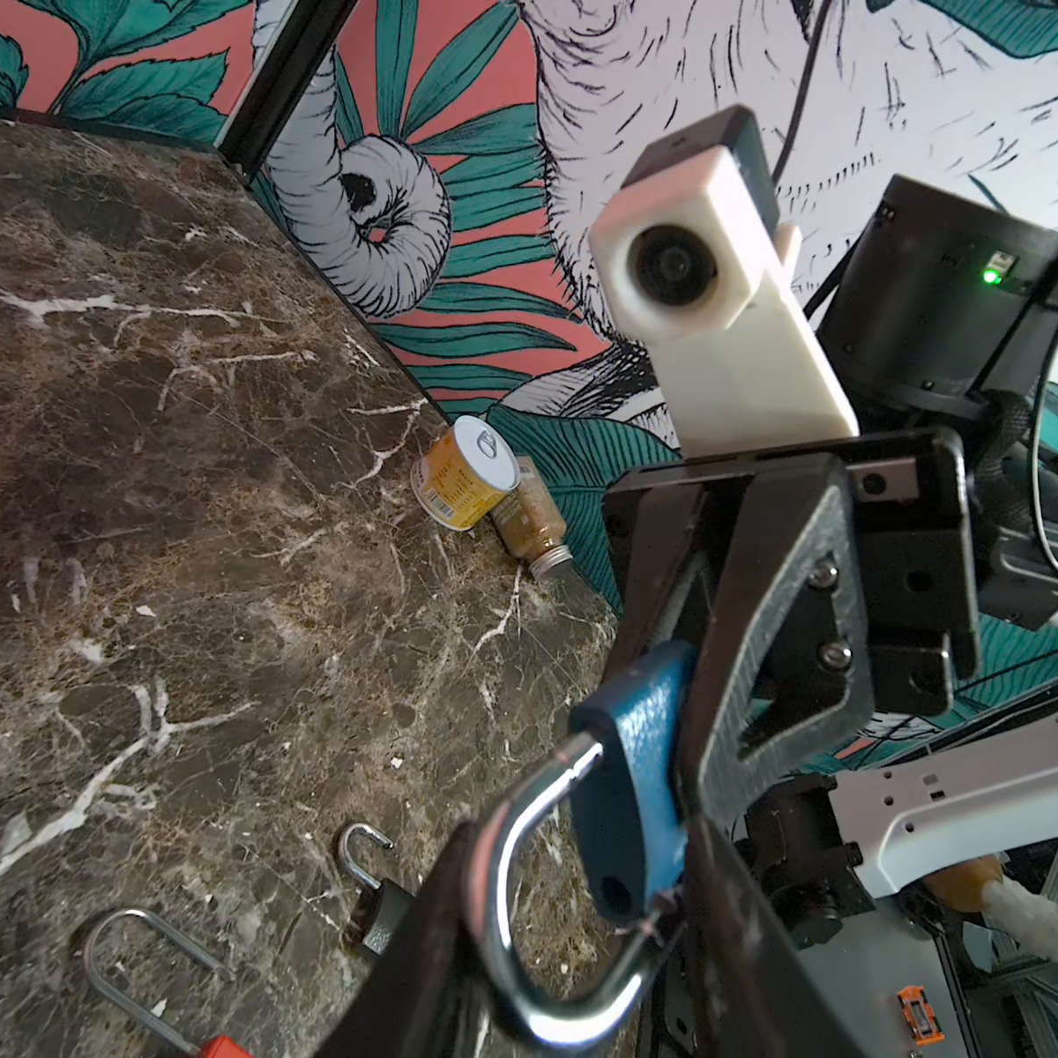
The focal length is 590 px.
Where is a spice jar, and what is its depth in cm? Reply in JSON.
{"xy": [530, 523], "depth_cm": 55.8}
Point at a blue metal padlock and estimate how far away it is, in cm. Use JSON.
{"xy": [629, 831], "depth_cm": 10.1}
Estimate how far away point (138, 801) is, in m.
0.259
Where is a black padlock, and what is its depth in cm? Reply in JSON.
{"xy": [377, 912], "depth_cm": 29.6}
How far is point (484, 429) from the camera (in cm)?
54.3
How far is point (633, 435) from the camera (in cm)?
67.4
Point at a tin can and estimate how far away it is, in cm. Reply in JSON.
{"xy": [465, 472], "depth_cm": 49.6}
